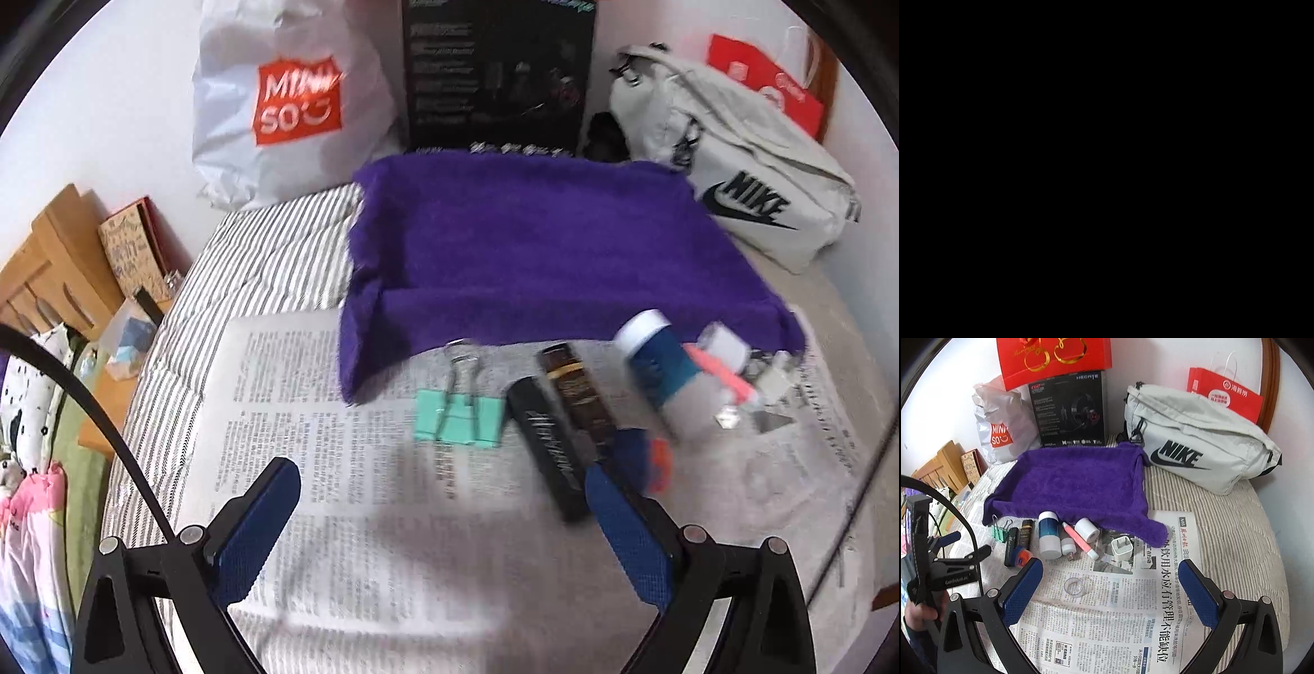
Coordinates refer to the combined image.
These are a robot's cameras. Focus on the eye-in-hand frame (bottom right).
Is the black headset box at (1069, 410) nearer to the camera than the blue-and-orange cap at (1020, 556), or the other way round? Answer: blue-and-orange cap
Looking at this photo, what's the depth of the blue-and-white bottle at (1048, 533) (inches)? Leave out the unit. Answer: 9.2
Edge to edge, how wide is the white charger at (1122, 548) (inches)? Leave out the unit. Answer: 1.3
